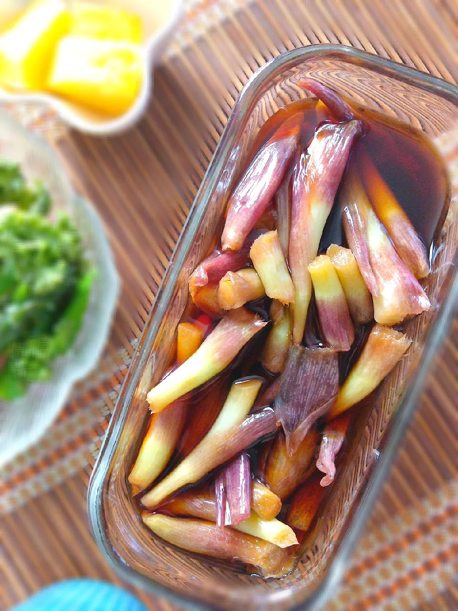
Find the depth of the sliced vegetable stem located at column 316, row 205.
Answer:
Around 26.3 cm
depth from camera for the purple stem located at column 237, row 489
Answer:
Around 26.4 cm
Compute the depth of the spot at pixel column 436, row 422 in camera coordinates.
Answer:
Around 33.9 cm
Can you tell how far the spot at pixel column 81, row 470 is from the camera?
Answer:
Around 35.8 cm
Quick one: depth of the spot at pixel column 276, row 182?
Answer:
Around 26.5 cm
